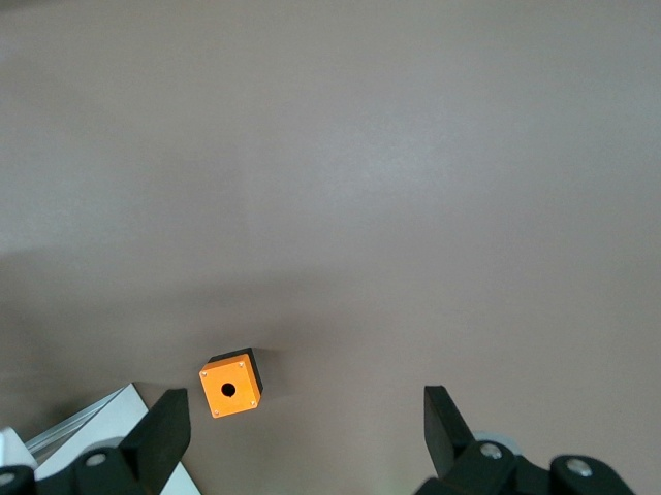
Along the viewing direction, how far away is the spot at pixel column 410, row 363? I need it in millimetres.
669 millimetres.
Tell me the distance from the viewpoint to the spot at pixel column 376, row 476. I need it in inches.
27.1 inches.
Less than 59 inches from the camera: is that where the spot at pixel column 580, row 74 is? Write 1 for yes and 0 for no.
1
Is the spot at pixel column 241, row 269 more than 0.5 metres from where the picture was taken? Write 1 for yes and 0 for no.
1
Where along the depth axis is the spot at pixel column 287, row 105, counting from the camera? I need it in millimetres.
624 millimetres.
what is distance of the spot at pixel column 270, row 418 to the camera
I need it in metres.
0.676 metres.
